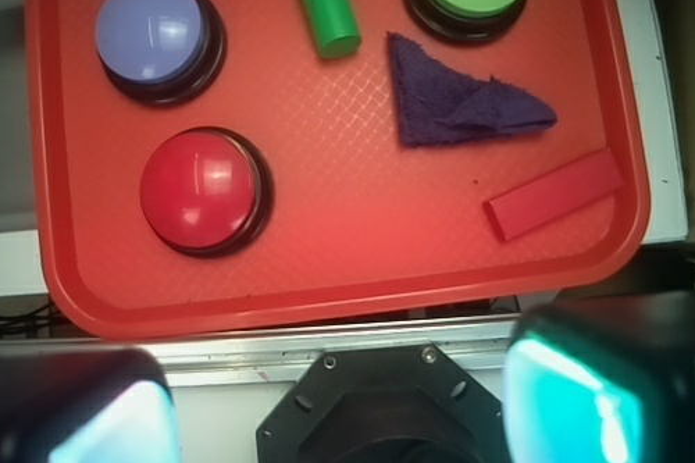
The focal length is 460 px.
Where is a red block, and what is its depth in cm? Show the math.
Position in the image: (552, 193)
Edges: (495, 223), (616, 167)
Apparent span = sqrt((616 - 495)^2 + (223 - 167)^2) = 133 px
True span: about 9.2 cm
Distance = focal length * true span / apparent span = 460 * 9.2 / 133 = 31.8 cm
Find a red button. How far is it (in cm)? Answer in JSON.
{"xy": [200, 191], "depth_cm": 27.8}
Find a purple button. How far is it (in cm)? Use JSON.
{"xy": [157, 34], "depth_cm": 29.3}
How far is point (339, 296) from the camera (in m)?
0.304
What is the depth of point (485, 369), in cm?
30.9
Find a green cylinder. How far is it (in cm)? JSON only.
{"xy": [328, 4], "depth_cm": 30.2}
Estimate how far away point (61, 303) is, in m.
0.299
